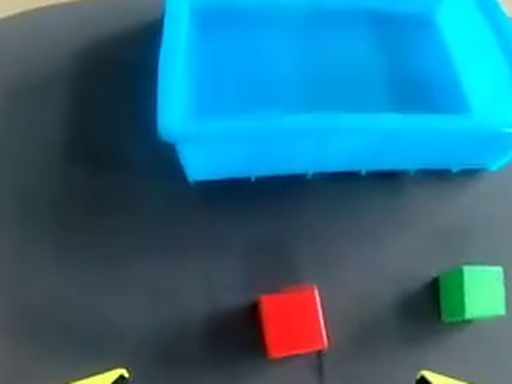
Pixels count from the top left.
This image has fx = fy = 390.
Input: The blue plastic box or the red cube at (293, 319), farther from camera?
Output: blue plastic box
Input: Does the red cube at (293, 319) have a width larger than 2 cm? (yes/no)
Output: yes
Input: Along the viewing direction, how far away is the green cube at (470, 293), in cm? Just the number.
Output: 19.8
